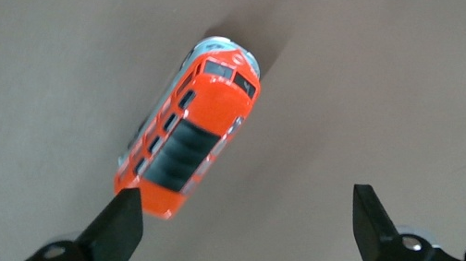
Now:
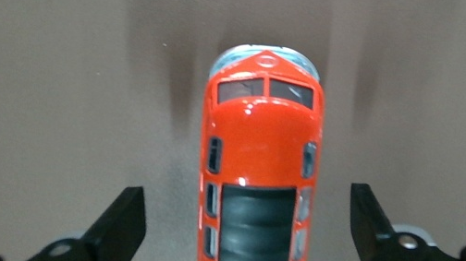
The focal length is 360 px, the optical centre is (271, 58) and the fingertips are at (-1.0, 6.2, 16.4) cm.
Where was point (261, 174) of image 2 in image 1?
[207, 122]
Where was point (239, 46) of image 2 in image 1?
[219, 36]
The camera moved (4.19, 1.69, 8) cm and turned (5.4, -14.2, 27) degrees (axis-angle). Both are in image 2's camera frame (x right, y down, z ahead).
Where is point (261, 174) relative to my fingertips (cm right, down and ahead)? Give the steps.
In image 1: (207, 122)
Lens distortion: small
Without the rotation = (207, 122) rotated by (-5.4, 14.2, -27) degrees = (338, 158)
Disparity in x = 338 - 261 = 77 px
Pixels from centre = 338 - 271 = 67 px
Depth = (focal length * move right - pixels from centre * move ahead) / disparity = (360 * 4.19 - 67 * 8) / 77 = (1508.4 - 536) / 77 = 972.4 / 77 = 12.6 cm
Right of the camera = (x - centre x) * depth / focal length = (261 - 271) * 12.6 / 360 = -0.3 cm
Down from the camera = (y - centre y) * depth / focal length = (174 - 58) * 12.6 / 360 = 4.1 cm
From the fingertips = (right, down, depth) - fingertips = (-0.3, 4.1, 12.6) - (-1.0, 6.2, 16.4) = (0.7, -2.1, -3.8) cm
If I closed now, would that point be between the fingertips? no
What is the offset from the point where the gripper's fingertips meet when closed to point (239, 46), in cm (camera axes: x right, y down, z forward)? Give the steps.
In image 1: (219, 36)
Lens distortion: small
Without the rotation = (219, 36) rotated by (-5.4, 14.2, -27) degrees = (309, 74)
Disparity in x = 309 - 239 = 70 px
Pixels from centre = 309 - 271 = 38 px
Depth = (focal length * move right - pixels from centre * move ahead) / disparity = (360 * 4.19 - 38 * 8) / 70 = (1508.4 - 304) / 70 = 1204.4 / 70 = 17.2 cm
Right of the camera = (x - centre x) * depth / focal length = (239 - 271) * 17.2 / 360 = -1.5 cm
Down from the camera = (y - centre y) * depth / focal length = (46 - 58) * 17.2 / 360 = -0.6 cm
From the fingertips = (right, down, depth) - fingertips = (-1.5, -0.6, 17.2) - (-1.0, 6.2, 16.4) = (-0.5, -6.8, 0.8) cm
If I closed now, would that point be between the fingertips? no
